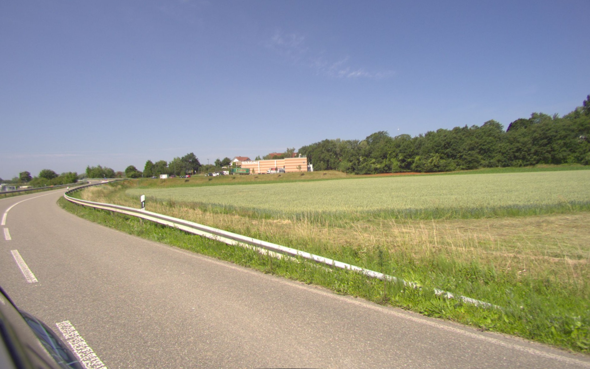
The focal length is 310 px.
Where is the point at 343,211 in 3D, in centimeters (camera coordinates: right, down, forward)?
(281, 145, 1631)

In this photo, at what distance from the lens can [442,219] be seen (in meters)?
16.3

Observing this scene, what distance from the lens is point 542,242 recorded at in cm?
1048

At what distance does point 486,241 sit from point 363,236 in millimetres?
4262

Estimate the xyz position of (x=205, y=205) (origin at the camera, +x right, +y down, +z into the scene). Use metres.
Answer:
(-6.69, 1.72, 24.03)

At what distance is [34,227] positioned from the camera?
12368 mm

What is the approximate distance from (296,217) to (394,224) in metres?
4.91

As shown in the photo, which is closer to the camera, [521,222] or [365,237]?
[365,237]

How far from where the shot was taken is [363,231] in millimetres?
13353

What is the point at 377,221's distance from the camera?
15600mm

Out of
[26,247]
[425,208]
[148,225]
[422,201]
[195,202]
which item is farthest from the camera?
[195,202]

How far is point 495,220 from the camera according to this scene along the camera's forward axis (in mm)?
15615

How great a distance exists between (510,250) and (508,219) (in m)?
8.34

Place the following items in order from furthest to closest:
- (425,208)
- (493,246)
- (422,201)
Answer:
(422,201), (425,208), (493,246)

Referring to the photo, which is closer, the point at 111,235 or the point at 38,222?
the point at 111,235

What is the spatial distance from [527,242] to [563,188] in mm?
19745

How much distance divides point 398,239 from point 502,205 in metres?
9.62

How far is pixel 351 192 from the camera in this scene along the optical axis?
30.4 metres

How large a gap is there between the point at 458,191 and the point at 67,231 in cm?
2658

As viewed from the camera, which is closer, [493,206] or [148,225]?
[148,225]

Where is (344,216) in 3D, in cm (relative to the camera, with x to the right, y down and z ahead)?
(282, 166, 1601)

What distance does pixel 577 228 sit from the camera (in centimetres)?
1296

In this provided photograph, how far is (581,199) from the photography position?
18.1m
